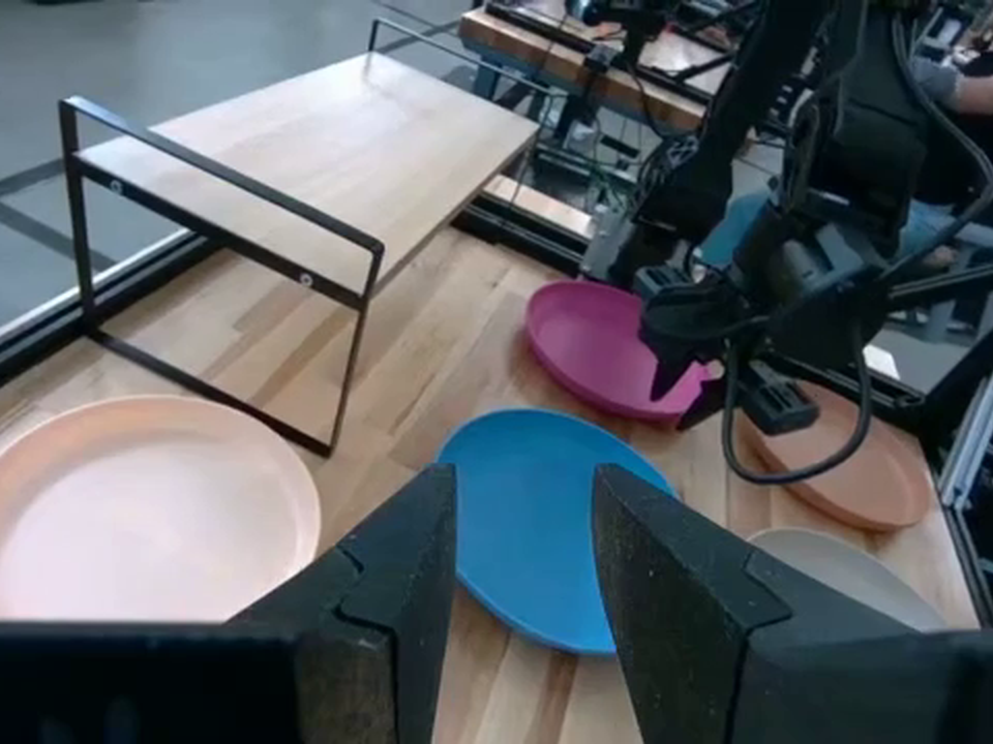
Question: How far are the fingers' ends from the pale pink plate seen at x=137, y=515? (Unit: cm) Format: JSON
Answer: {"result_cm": 35.8}

